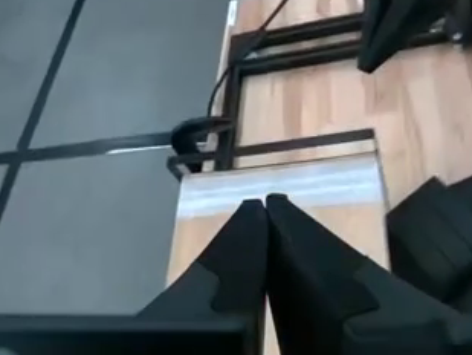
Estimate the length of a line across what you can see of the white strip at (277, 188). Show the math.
True span ≈ 19.8 cm
Edge pixels: (179, 200), (379, 177)
Apparent span = √((379 − 179)² + (200 − 177)²) = 201 px
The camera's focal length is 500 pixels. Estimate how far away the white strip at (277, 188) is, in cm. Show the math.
Depth = focal length × true span / apparent span = 500 × 19.8 / 201 = 49.3 cm
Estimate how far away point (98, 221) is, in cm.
187.4
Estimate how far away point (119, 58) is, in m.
2.413
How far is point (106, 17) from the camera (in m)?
2.671
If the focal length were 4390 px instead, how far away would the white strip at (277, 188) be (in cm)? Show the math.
Depth = focal length × true span / apparent span = 4390 × 19.8 / 201 = 432.4 cm
